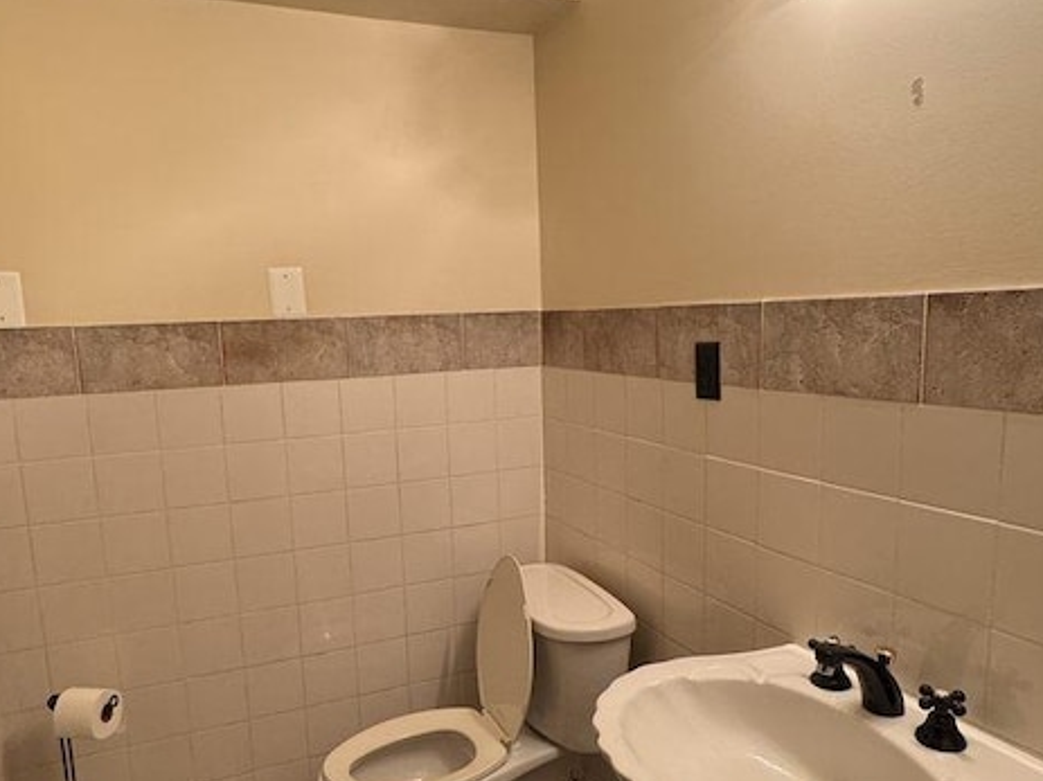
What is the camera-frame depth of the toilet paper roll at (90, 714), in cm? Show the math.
Opposite edges: (49, 712), (124, 712)
Physical span across the view ~ 16.7 cm
Apparent span = 124 - 49 = 75 px
Focal length ~ 750 px
Depth = focal length * physical span / apparent span = 750 * 16.7 / 75 = 167.0 cm
